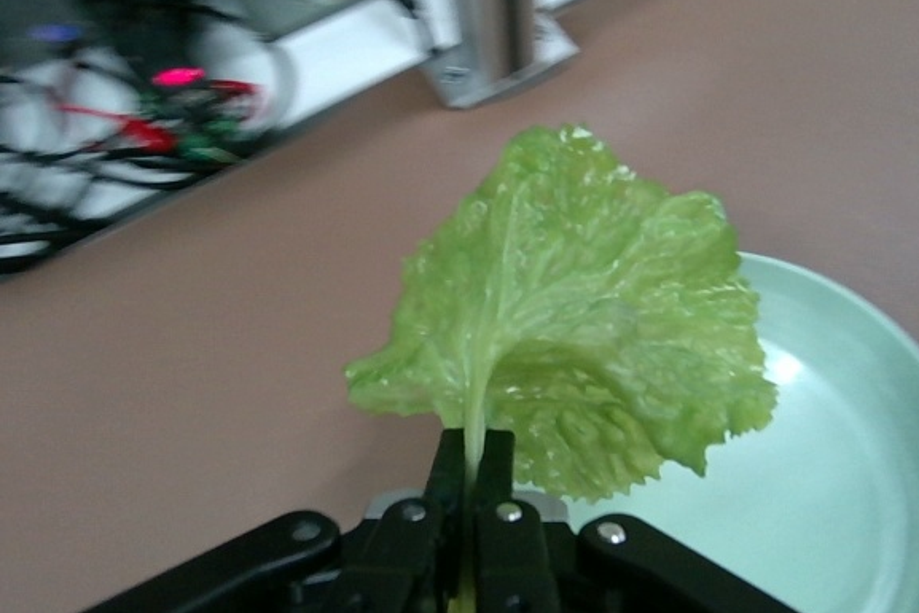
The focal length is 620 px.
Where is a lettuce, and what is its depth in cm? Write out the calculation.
Location: (575, 314)
Edge pixels: (425, 241), (763, 426)
Apparent size = sqrt((763 - 425)**2 + (426 - 241)**2) = 385 px
Actual size ~ 11.0 cm
Depth = focal length * actual size / apparent size = 620 * 11.0 / 385 = 17.7 cm
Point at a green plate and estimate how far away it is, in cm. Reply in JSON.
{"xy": [857, 508], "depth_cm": 24.4}
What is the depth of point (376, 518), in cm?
12.2
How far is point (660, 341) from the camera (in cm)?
17.2
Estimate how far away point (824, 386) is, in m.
0.265
